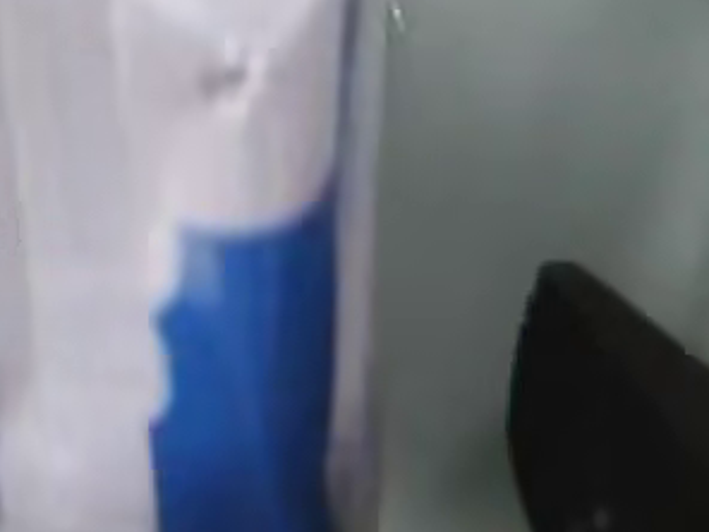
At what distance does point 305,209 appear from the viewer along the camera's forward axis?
8.5 cm

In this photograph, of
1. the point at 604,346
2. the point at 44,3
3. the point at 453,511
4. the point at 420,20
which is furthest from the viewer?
the point at 453,511

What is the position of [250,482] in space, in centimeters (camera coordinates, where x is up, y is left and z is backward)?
(-1.6, 0.8, -8.9)

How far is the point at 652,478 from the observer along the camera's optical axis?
96mm

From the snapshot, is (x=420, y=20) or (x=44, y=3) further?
(x=420, y=20)

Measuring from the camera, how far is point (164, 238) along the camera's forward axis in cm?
8.4

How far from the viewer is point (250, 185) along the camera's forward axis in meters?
0.08

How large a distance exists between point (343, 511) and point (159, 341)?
2.0 centimetres

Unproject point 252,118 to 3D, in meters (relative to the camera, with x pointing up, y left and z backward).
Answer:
(0.010, 0.007, -0.082)

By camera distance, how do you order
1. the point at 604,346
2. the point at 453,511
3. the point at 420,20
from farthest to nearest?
the point at 453,511
the point at 420,20
the point at 604,346

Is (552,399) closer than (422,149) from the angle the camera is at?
Yes

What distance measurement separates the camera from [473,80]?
0.19m

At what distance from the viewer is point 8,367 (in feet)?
0.29

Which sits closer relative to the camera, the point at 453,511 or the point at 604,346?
the point at 604,346

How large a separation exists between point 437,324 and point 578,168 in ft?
0.12

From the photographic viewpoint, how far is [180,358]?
0.283 ft

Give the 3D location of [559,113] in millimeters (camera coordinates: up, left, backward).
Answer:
(25, -33, -195)

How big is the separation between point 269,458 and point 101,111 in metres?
0.03

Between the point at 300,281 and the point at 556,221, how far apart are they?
12.1cm

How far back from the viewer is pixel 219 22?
0.262 ft

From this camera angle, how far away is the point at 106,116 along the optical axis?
8.2 cm
